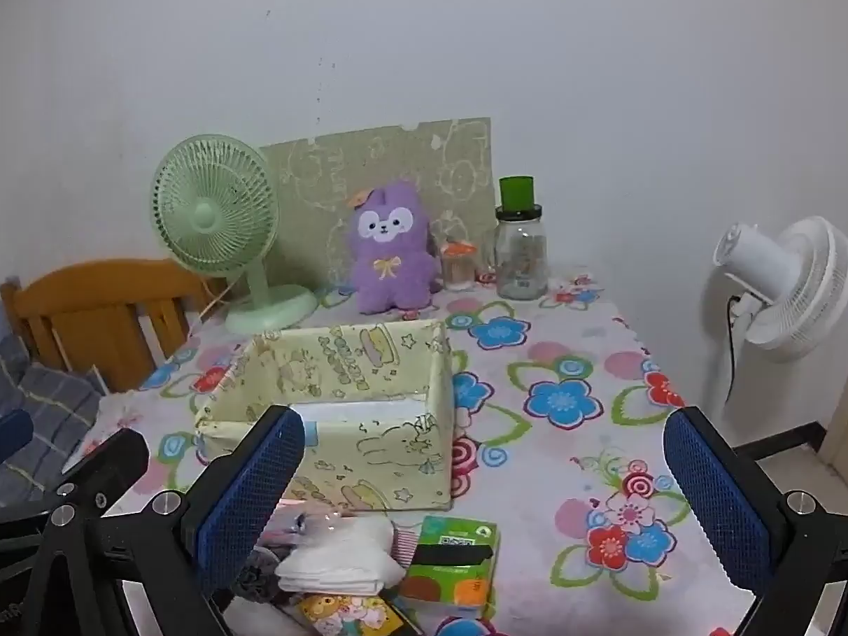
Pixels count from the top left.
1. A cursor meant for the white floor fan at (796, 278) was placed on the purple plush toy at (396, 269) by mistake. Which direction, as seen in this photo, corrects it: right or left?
Right
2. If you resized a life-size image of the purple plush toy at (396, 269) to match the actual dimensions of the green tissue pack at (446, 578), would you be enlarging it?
No
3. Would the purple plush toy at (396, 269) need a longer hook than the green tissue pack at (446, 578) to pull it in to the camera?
Yes
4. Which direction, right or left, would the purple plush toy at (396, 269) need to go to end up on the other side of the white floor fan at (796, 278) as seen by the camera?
Right
